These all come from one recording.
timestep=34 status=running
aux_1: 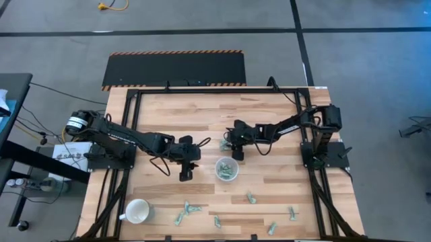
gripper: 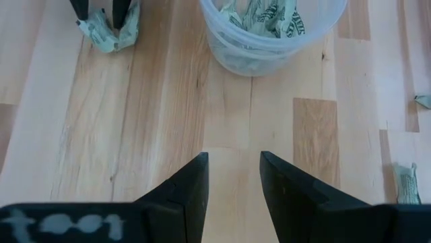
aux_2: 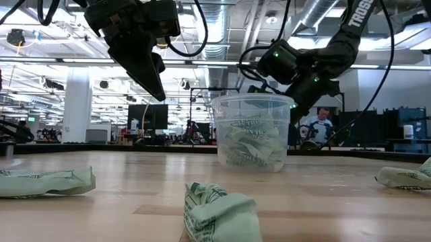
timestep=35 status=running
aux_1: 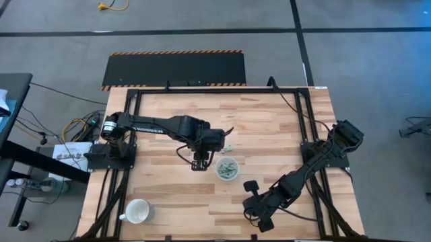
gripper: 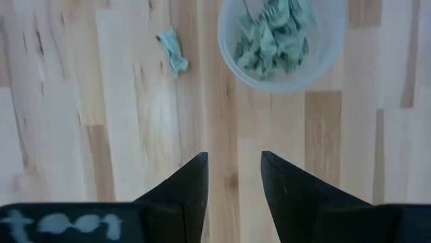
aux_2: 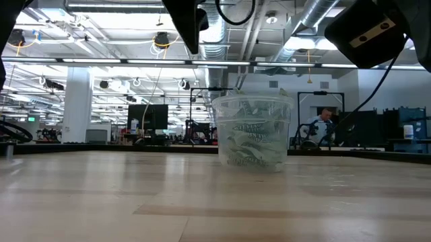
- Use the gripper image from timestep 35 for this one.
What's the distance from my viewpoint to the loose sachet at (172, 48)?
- 269 mm, roughly.
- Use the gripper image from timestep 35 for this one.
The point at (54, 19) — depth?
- The camera is 280 mm from the point at (54, 19).
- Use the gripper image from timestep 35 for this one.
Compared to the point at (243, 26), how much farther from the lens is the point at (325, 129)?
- Roughly 75 mm farther from the camera.
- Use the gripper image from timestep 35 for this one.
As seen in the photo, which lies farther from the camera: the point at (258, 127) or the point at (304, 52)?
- The point at (258, 127), by depth.
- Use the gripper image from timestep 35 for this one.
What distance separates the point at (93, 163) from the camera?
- I'd estimate 303 mm.
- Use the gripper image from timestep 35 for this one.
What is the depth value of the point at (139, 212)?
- 35 mm.
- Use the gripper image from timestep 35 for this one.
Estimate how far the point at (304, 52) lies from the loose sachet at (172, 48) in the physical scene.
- Best guess: 153 mm.
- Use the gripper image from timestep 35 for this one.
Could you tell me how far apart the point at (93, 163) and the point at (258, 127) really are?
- They're about 232 mm apart.
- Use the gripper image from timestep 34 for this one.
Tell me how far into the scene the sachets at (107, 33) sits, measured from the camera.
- The sachets at (107, 33) sits about 206 mm away.
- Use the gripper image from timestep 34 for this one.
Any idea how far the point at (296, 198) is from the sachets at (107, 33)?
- About 218 mm apart.
